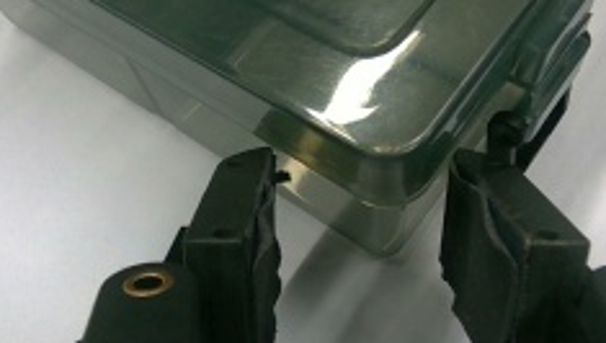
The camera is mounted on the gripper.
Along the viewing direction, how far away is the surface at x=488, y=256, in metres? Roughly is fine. 0.08 metres.
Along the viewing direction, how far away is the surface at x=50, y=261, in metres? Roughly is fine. 0.12 metres.
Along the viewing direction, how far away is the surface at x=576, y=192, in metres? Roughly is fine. 0.12 metres.
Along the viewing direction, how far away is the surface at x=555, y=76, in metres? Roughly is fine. 0.10 metres.
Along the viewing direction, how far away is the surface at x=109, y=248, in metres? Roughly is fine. 0.12 metres.
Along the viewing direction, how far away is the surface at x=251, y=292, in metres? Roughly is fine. 0.07 metres.
